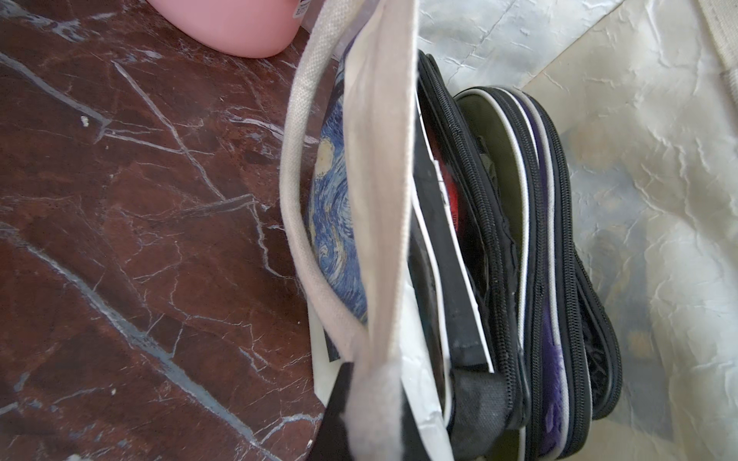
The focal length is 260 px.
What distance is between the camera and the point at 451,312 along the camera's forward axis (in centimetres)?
11.8

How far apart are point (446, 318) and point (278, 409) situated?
15.6 cm

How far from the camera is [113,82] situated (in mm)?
212

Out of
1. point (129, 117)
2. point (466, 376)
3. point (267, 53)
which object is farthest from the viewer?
point (267, 53)

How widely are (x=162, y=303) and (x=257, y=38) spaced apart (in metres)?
0.26

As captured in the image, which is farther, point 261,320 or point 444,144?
point 261,320

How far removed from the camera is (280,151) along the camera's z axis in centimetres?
27.7

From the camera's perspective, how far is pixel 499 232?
0.14 meters

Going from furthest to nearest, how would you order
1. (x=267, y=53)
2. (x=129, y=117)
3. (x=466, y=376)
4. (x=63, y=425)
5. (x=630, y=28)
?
(x=267, y=53), (x=129, y=117), (x=630, y=28), (x=63, y=425), (x=466, y=376)

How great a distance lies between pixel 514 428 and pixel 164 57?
37.8 centimetres

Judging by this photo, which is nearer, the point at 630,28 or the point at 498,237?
the point at 498,237

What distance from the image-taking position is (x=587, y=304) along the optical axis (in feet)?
0.55

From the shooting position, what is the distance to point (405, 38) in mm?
73

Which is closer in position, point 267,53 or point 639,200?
point 639,200

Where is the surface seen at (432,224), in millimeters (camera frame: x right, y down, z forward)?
(33, -2, 132)

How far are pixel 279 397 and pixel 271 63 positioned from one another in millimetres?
335

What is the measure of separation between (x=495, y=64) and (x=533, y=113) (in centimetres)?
8.4

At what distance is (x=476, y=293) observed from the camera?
0.443ft

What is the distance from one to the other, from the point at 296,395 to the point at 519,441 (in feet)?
0.50

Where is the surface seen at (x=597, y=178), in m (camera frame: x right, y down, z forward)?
(0.192, -0.039, 0.214)

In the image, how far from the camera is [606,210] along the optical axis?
20.8cm

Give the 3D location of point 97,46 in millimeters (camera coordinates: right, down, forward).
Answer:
(-226, -143, 215)

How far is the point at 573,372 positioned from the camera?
13.1 cm
